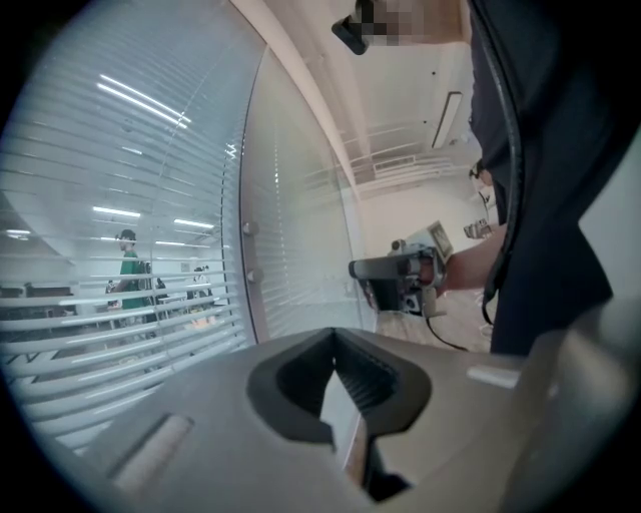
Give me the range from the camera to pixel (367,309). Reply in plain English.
The range from the camera to pixel (367,309) is 153.1 centimeters.
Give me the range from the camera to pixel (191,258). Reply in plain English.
The range from the camera to pixel (191,258) is 19.9 centimeters.
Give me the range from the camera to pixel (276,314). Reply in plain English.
The range from the camera to pixel (276,314) is 35.8 centimeters.
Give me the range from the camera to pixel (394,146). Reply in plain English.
The range from the camera to pixel (394,146) is 250.4 centimeters.
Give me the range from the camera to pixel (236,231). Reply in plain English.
The range from the camera to pixel (236,231) is 28.8 centimeters.
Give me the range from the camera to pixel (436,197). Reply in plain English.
The range from the camera to pixel (436,197) is 281.2 centimeters.
